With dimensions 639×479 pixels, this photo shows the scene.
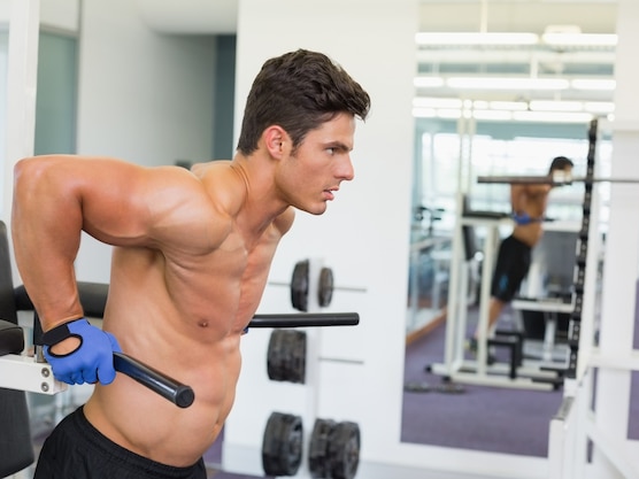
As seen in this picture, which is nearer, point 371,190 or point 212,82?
point 371,190

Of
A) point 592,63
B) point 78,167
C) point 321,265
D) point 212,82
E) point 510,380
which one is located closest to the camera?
point 78,167

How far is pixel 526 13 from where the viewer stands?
4378mm

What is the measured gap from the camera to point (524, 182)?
3380 mm

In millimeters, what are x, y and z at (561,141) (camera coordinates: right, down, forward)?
(1160, -468, 4675)

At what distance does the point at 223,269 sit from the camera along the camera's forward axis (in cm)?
158

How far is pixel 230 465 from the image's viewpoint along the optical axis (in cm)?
412

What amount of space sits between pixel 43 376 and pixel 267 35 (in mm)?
2471

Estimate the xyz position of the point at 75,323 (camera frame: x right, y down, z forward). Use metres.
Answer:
(-0.38, 0.13, 1.51)

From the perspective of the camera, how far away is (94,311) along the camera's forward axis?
2.41m

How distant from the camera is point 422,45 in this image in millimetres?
4230

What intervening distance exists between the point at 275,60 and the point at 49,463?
79cm

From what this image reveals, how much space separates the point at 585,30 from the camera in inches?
165

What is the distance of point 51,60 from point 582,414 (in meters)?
2.77

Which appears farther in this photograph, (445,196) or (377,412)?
(445,196)

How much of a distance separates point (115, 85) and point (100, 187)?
3685mm

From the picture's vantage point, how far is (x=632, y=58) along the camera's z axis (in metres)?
3.65

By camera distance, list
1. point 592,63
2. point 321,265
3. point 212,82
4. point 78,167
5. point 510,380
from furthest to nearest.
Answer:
point 212,82 → point 510,380 → point 592,63 → point 321,265 → point 78,167

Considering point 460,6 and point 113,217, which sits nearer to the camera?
point 113,217

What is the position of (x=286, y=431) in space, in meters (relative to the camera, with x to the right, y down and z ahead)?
(-0.11, 0.67, 3.37)

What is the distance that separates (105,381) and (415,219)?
3125 mm

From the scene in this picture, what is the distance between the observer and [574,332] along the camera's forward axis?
10.7ft

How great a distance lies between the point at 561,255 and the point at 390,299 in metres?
2.13
